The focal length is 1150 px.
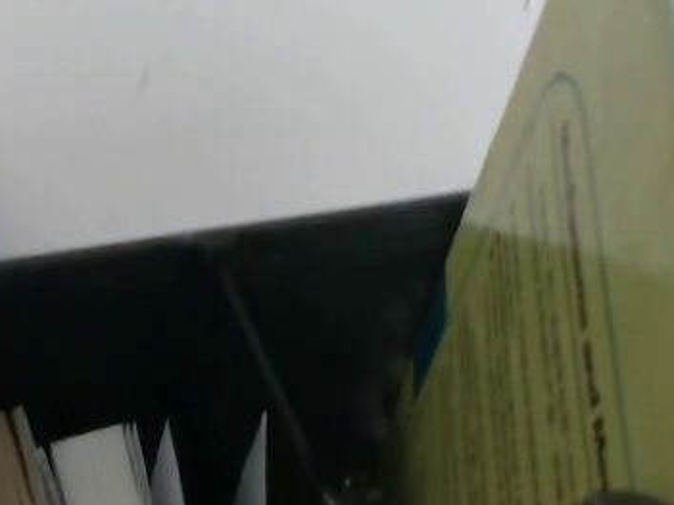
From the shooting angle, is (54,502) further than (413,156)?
No

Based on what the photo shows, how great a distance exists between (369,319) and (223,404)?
0.197 ft

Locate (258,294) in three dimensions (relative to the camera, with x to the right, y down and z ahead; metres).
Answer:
(-0.022, 0.012, 0.317)

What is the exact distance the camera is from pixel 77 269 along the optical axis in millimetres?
289

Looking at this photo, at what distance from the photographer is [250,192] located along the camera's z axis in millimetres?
314

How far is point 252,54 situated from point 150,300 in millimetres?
70

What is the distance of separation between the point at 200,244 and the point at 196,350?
3.2 cm

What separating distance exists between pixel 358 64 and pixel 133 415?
115mm

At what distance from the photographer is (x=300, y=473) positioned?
27.3 centimetres

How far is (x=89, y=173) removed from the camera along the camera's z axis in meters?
0.291

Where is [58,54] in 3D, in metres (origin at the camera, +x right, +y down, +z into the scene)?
(-0.066, -0.047, 0.273)

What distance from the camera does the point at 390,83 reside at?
12.27 inches

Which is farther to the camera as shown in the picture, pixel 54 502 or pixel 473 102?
pixel 473 102

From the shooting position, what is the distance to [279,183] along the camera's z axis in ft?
1.036

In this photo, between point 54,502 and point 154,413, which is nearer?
point 54,502

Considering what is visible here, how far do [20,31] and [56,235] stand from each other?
0.181 ft

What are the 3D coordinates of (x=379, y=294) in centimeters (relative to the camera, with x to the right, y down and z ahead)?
(1.2, 1.2, 33.7)

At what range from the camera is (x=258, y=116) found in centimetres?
30.3

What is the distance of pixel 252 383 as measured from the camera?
11.33 inches

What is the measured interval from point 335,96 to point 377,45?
0.018 meters

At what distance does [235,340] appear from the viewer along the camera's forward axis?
0.972 ft
